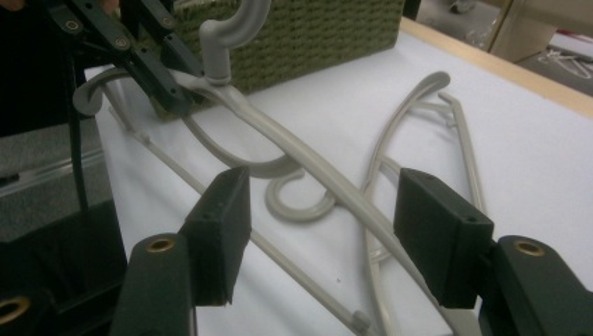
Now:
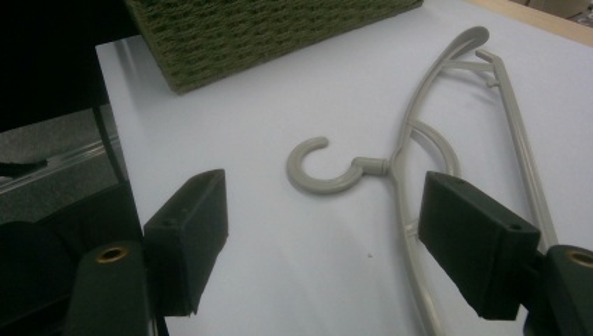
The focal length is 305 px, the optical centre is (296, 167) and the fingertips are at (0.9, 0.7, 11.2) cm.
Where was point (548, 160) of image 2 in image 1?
[497, 194]
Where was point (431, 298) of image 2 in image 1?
[389, 314]
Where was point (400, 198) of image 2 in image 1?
[367, 228]
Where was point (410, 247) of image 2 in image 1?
[374, 272]
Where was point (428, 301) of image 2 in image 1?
[386, 317]
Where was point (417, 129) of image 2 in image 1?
[385, 163]
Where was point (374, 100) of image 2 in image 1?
[347, 134]
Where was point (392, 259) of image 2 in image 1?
[357, 284]
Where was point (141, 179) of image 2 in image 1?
[127, 201]
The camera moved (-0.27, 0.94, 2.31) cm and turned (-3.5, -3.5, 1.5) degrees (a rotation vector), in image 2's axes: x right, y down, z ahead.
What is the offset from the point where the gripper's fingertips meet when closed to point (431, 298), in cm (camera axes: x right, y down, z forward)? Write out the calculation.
In image 1: (389, 314)
Lens distortion: small
Corrected for the turn = (389, 314) rotated by (3.5, 3.5, -1.5) degrees = (411, 292)
Shift in x = 411 - 431 = -20 px
Pixels from centre = 411 - 296 = 115 px
Depth = (focal length * move right - pixels from centre * move ahead) / shift = (305 * (-0.27) - 115 * 2.31) / (-20) = (-82.35 - 265.65) / (-20) = -348 / (-20) = 17.4 cm
Right of the camera = (x - centre x) * depth / focal length = (431 - 296) * 17.4 / 305 = 7.7 cm
Down from the camera = (y - centre y) * depth / focal length = (298 - 167) * 17.4 / 305 = 7.5 cm
From the fingertips = (right, down, depth) - fingertips = (7.7, 7.5, 17.4) - (0.9, 0.7, 11.2) = (6.8, 6.8, 6.2) cm
Between the fingers? no
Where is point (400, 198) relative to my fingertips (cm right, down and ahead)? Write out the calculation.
In image 1: (367, 228)
Lens distortion: small
Corrected for the turn = (367, 228) rotated by (3.5, 3.5, -1.5) degrees = (387, 208)
Shift in x = 387 - 400 = -13 px
Pixels from centre = 387 - 296 = 91 px
Depth = (focal length * move right - pixels from centre * move ahead) / shift = (305 * (-0.27) - 91 * 2.31) / (-13) = (-82.35 - 210.21) / (-13) = -292.56 / (-13) = 22.5 cm
Right of the camera = (x - centre x) * depth / focal length = (400 - 296) * 22.5 / 305 = 7.7 cm
Down from the camera = (y - centre y) * depth / focal length = (198 - 167) * 22.5 / 305 = 2.3 cm
From the fingertips = (right, down, depth) - fingertips = (7.7, 2.3, 22.5) - (0.9, 0.7, 11.2) = (6.8, 1.6, 11.3) cm
Between the fingers? no
